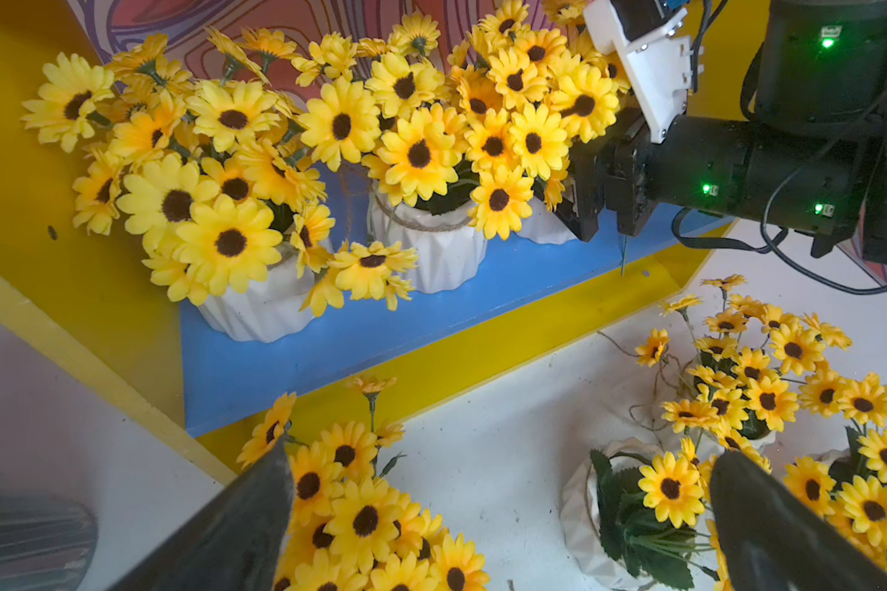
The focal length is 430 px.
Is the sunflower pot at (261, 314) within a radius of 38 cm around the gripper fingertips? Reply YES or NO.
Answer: YES.
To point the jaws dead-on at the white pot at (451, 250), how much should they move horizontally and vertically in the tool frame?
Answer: 3.2 cm to the left, then 5.7 cm down.
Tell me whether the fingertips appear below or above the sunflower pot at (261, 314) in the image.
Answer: Below.
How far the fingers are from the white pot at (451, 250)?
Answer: 20.9 cm.
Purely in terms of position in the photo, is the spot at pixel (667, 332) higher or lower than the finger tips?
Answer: Higher.
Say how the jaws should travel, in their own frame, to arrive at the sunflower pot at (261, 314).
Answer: 14.7 cm to the left, then 7.3 cm down, then 15.2 cm forward.
